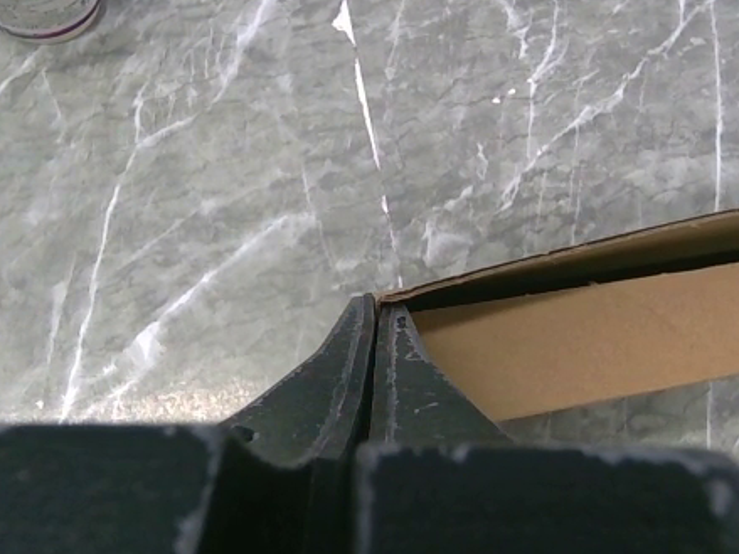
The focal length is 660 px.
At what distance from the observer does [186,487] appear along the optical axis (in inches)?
1.36

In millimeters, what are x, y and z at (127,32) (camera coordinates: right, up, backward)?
(-121, 122, -328)

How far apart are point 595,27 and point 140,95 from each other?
0.25 m

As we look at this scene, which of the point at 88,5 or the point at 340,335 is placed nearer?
the point at 340,335

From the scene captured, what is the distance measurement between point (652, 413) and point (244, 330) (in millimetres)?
188

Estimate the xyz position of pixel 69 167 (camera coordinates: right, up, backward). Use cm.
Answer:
(-13.7, 5.0, -30.7)

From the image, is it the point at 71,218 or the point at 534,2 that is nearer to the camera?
the point at 71,218

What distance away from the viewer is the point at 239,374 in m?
0.29

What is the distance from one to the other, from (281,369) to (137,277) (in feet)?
0.25

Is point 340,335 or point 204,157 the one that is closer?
point 340,335

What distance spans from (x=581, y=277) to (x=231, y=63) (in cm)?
22.3

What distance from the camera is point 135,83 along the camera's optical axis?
321 mm

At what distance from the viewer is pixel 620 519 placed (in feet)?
0.10

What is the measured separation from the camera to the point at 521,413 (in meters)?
0.16

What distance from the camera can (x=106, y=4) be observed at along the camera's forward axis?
33.2cm

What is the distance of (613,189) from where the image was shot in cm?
32.8

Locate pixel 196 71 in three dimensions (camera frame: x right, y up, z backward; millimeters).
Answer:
(-86, 102, -326)

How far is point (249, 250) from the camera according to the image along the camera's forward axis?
0.30 meters

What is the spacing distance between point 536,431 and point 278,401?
0.740 ft

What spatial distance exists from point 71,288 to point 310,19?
0.18m

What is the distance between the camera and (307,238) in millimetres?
307

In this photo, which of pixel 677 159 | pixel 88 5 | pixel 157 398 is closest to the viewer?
pixel 157 398

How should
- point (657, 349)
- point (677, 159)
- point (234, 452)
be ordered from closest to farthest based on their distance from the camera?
point (234, 452) → point (657, 349) → point (677, 159)
